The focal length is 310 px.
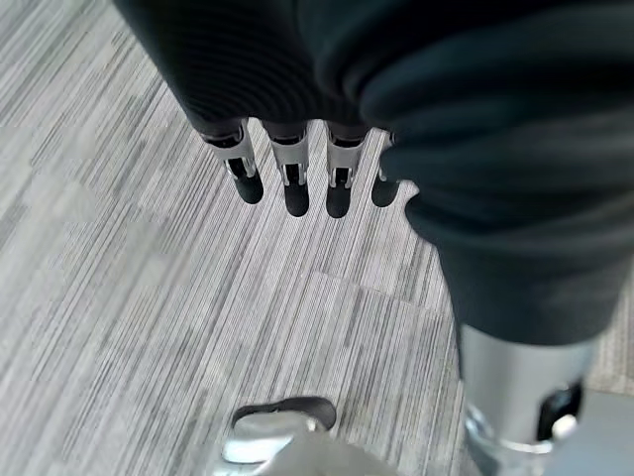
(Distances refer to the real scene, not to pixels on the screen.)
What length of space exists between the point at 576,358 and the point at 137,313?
0.57 m

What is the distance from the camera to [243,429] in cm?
49.3

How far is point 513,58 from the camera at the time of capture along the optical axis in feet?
0.13

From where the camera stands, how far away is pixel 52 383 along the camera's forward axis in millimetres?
471

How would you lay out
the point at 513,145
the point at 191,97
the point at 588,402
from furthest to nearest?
the point at 588,402
the point at 191,97
the point at 513,145

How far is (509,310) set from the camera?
0.07 metres

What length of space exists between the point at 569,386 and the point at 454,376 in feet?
1.75

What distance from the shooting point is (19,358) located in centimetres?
47.1

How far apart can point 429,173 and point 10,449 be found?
686 millimetres

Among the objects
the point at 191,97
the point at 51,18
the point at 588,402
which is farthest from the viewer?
the point at 51,18

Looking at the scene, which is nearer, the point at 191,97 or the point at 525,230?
the point at 525,230

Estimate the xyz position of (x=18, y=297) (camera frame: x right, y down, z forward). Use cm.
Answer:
(-48.2, 6.5, 48.8)

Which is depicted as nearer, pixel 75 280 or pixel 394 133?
pixel 394 133

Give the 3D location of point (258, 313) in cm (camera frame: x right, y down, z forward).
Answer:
(-11.3, 9.9, 53.4)

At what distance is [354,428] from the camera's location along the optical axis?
513 mm

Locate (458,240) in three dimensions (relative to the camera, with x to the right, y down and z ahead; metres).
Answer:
(0.026, -0.003, 0.061)

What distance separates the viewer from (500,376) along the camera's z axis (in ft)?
0.27

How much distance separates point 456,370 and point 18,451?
0.70 m

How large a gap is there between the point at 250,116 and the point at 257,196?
0.365ft

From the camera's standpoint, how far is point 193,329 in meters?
0.52

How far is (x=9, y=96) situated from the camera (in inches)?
21.61

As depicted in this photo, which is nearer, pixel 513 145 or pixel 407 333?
pixel 513 145

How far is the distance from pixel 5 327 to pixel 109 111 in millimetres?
400
